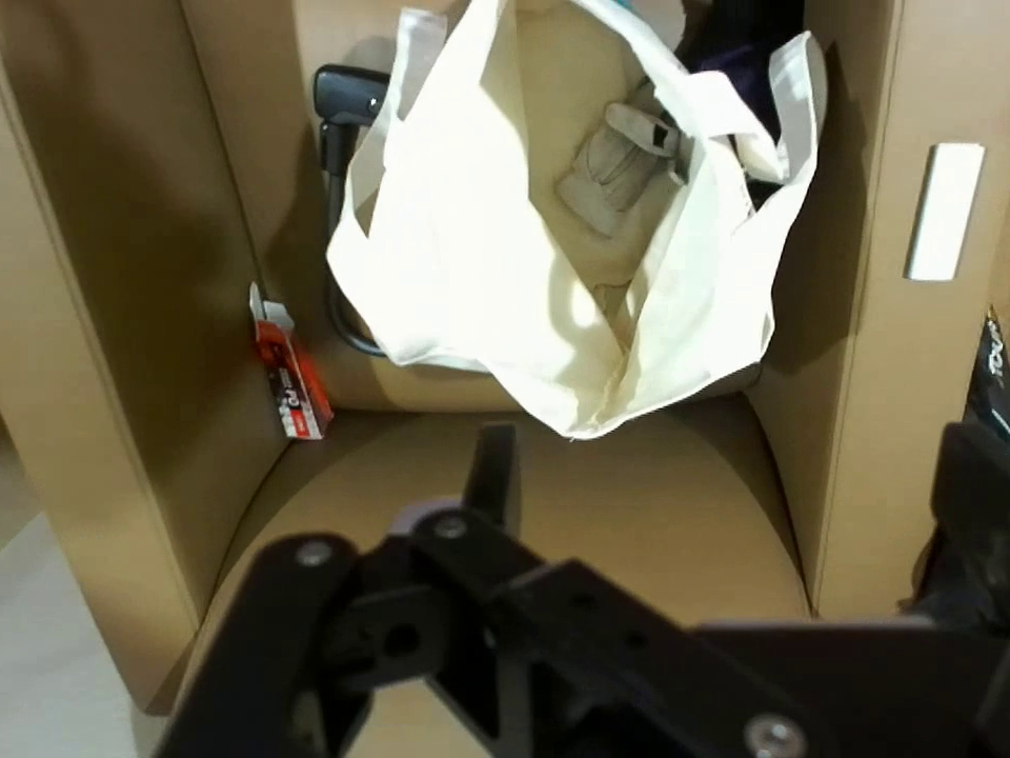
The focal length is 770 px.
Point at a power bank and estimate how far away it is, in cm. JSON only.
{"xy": [945, 214], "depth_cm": 52.1}
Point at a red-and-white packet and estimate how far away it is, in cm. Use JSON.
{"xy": [295, 380], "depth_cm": 84.7}
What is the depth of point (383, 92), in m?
0.670
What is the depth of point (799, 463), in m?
0.711
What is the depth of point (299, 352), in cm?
84.3
